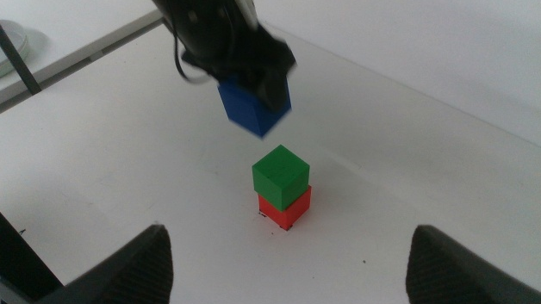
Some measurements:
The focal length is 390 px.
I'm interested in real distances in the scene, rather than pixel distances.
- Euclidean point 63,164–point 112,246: 18.1 centimetres
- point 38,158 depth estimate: 59.9 centimetres
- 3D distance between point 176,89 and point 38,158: 24.9 centimetres
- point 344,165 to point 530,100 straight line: 27.5 centimetres
